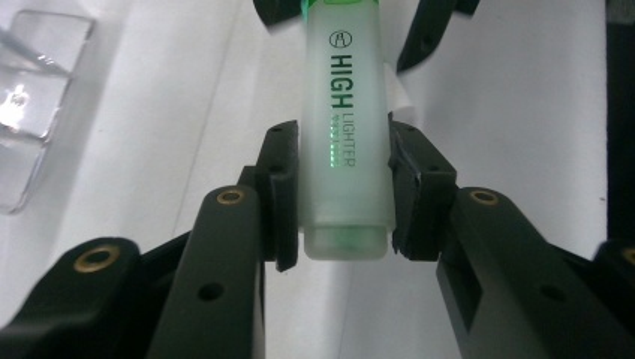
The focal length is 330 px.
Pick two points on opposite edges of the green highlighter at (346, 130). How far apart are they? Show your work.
Physical span ≈ 2.2 cm
Endpoints: (301, 130), (388, 130)
Span in the image = 388 − 301 = 87 px
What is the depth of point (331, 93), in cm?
8.4
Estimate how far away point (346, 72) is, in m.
0.087
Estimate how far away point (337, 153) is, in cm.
7.8
